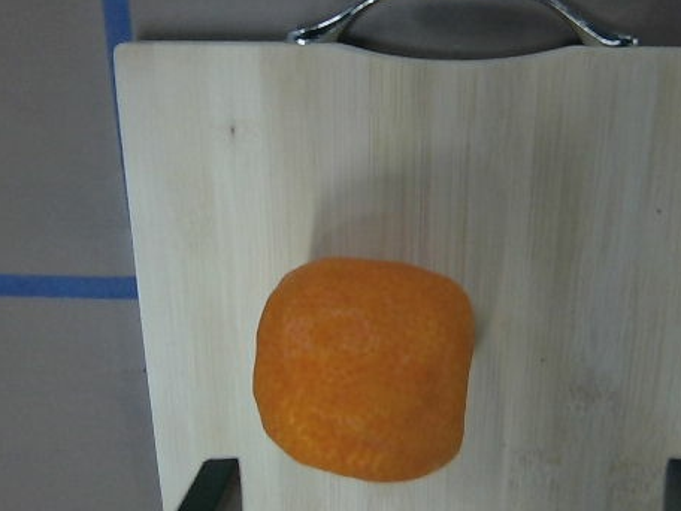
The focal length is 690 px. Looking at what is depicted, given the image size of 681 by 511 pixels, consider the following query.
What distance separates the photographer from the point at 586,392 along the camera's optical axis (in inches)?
10.13

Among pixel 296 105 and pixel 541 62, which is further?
pixel 296 105

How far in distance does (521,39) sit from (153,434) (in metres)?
0.229

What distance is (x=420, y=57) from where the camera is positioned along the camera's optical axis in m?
0.240

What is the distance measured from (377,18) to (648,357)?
157mm

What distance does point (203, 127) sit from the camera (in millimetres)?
255

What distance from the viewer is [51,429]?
0.328m

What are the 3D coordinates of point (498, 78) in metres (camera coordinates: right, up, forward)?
(0.053, 0.059, 0.229)

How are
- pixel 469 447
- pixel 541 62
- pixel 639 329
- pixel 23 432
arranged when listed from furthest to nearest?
pixel 23 432 > pixel 469 447 > pixel 639 329 > pixel 541 62

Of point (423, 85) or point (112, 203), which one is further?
point (112, 203)

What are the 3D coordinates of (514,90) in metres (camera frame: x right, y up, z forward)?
(0.058, 0.055, 0.229)

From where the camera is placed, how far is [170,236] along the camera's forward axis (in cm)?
27.2

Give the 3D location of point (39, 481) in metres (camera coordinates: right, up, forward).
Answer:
(-0.143, -0.108, 0.340)

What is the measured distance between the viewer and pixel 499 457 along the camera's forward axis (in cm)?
27.4

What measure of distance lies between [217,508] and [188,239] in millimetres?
157

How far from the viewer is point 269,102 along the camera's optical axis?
248 mm

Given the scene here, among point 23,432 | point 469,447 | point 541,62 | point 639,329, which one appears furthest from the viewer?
point 23,432

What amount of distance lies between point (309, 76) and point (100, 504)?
0.228 m

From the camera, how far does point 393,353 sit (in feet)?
0.639

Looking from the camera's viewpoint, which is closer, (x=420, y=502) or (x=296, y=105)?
(x=296, y=105)

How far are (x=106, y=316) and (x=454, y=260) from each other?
0.498 ft

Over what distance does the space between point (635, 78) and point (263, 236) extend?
142 millimetres

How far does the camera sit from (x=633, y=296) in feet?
0.794
